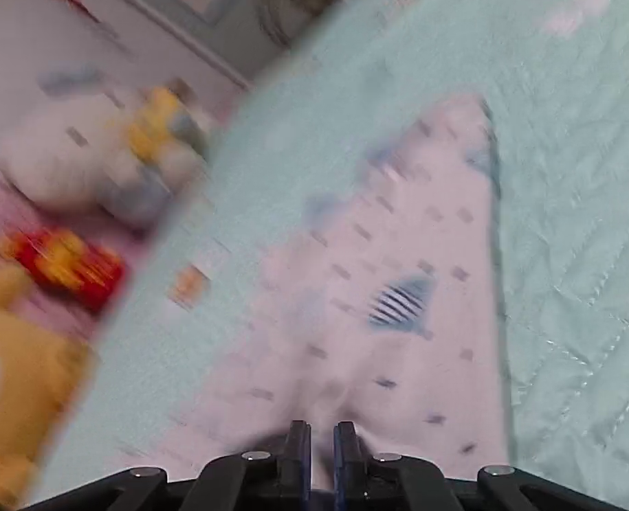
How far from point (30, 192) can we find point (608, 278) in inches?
54.01

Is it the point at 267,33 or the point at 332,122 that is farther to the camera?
the point at 267,33

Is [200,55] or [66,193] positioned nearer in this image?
[66,193]

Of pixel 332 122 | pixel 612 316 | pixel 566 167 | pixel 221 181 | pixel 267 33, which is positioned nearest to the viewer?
pixel 612 316

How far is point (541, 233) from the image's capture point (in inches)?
6.38

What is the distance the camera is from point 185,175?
1.270 meters

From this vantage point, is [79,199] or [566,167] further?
[79,199]

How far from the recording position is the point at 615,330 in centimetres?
11.5

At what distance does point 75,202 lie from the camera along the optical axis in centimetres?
125.7

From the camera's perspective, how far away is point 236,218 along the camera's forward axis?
0.597 metres

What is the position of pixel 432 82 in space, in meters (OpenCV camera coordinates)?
(0.085, -0.128, 0.352)

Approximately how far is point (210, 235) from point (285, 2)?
188.2 centimetres

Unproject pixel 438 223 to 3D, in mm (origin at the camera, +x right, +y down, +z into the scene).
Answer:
(49, -13, 202)

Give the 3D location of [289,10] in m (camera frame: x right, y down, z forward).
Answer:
(-0.121, -1.143, 2.194)

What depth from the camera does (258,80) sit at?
2.496 m

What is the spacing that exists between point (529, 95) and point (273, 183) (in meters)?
0.362

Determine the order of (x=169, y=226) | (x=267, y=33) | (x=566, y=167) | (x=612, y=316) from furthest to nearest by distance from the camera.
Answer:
(x=267, y=33)
(x=169, y=226)
(x=566, y=167)
(x=612, y=316)

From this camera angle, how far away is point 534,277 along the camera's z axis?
0.152 meters

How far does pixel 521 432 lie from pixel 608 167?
9.6cm

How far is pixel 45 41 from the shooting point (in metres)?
1.812

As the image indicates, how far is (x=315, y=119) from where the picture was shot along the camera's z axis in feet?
1.926

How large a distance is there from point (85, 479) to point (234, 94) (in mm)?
2245

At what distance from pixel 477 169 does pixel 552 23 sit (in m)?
0.136
